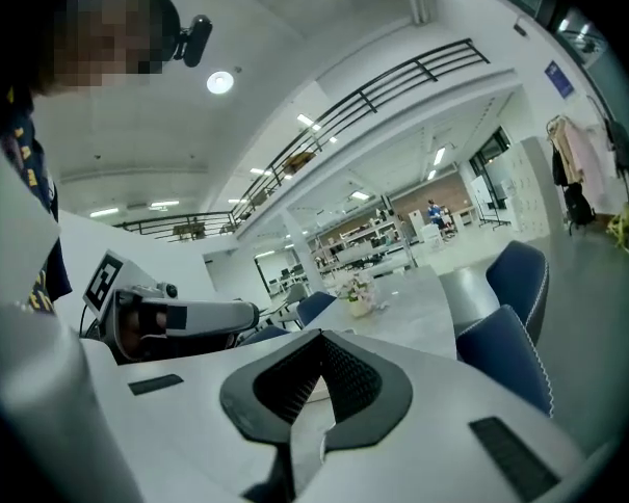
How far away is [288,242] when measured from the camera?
19.638 feet

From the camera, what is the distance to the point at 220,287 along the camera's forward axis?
15.009ft

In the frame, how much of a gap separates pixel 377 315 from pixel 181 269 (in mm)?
3066

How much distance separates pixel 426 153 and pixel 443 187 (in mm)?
2124

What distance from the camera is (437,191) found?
178.00 inches

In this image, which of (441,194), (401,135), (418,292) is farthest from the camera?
(441,194)

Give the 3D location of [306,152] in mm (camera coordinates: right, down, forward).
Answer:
(-201, -2207, 3170)

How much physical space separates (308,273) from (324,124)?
3167 millimetres

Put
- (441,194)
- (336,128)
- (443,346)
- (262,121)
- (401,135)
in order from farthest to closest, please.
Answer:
(441,194)
(262,121)
(336,128)
(401,135)
(443,346)

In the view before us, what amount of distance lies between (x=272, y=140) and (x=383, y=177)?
365.4cm

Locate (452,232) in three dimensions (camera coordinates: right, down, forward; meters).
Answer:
(4.796, -0.702, 4.344)

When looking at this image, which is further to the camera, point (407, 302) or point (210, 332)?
point (407, 302)

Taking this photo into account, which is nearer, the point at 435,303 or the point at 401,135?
the point at 435,303

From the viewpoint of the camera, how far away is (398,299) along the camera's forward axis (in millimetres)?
650

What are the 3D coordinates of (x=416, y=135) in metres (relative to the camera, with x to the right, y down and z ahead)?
(2.022, -2.366, 2.399)

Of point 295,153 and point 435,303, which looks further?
point 295,153

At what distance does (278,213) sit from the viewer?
369.2 cm

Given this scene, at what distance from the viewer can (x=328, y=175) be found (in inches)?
106.14

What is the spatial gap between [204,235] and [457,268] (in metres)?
6.270

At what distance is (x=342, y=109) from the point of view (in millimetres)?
2396

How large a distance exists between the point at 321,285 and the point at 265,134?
469.1cm

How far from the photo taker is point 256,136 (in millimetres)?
3721

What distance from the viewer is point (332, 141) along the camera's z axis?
2.782m
